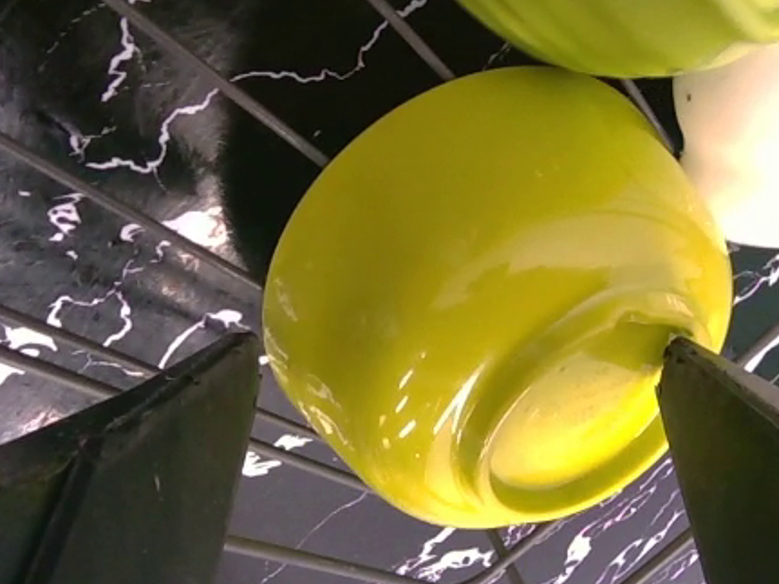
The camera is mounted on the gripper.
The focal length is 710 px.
Question: Hey, how wide's the yellow bowl @ column 485, row 279?
Answer: 3.6 inches.

